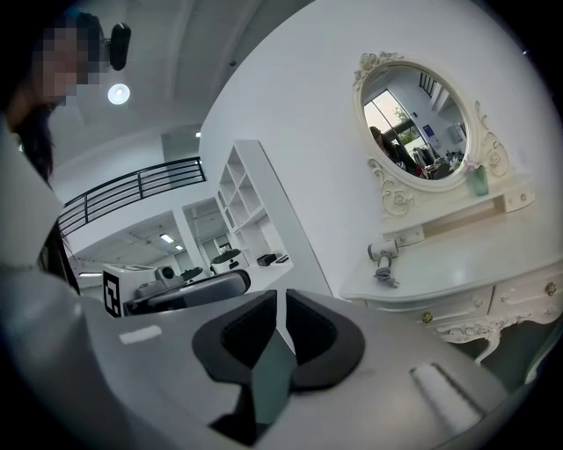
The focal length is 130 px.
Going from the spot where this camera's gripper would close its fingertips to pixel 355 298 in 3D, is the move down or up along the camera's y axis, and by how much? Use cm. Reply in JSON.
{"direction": "down", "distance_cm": 19.7}

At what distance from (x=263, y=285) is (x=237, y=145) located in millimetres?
1106

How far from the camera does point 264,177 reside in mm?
1028

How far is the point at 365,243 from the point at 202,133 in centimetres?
329.7

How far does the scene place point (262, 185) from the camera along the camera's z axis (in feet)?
3.284

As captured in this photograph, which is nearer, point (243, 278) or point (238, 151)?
point (243, 278)

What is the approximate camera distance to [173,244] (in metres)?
3.824

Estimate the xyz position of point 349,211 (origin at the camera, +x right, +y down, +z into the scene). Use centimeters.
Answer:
(40.9, -7.7, 74.8)

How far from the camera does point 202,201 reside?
2.698m

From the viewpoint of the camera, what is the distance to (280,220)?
1000 mm

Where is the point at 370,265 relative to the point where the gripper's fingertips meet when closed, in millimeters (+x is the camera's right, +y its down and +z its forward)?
(369, 117, 363)

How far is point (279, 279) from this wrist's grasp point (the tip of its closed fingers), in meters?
0.831

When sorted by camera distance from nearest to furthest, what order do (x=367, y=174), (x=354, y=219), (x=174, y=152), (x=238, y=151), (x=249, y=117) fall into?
(x=367, y=174), (x=354, y=219), (x=238, y=151), (x=249, y=117), (x=174, y=152)

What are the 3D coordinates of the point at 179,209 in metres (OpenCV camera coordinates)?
(-2.077, -0.293, 2.290)

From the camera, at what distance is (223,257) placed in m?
1.946

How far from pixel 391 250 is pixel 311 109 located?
873 mm

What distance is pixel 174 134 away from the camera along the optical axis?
9.159 ft

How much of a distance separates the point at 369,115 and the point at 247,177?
36.51 inches

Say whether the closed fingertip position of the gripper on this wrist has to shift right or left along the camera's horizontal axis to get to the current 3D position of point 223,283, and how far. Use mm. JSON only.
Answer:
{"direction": "left", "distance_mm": 50}

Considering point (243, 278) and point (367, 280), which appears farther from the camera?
point (367, 280)

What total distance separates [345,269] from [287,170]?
0.879m

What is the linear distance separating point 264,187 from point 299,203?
301mm

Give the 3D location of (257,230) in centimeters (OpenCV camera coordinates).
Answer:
(-28.7, 7.8, 153.9)

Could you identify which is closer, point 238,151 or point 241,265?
point 238,151

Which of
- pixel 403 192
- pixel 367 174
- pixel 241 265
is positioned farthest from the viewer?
pixel 241 265

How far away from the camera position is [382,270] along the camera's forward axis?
0.356 m

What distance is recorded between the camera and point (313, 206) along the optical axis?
3.088ft
